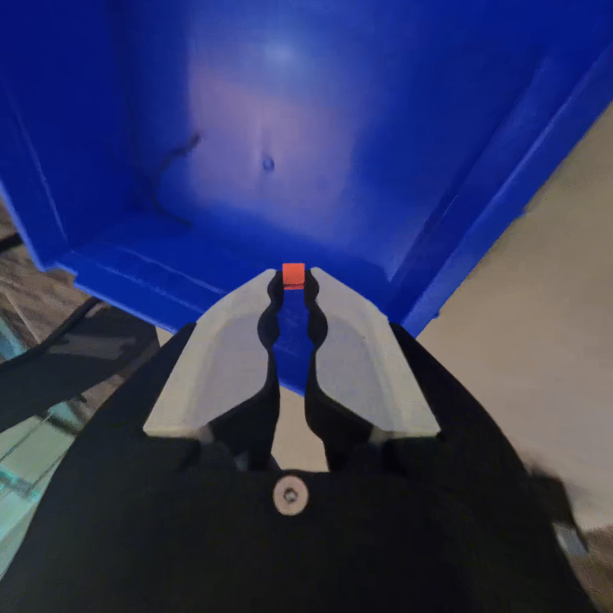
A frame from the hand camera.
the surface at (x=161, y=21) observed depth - 17 cm
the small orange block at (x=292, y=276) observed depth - 13 cm
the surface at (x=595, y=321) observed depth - 21 cm
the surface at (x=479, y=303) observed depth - 23 cm
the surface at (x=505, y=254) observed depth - 20 cm
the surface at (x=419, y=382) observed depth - 8 cm
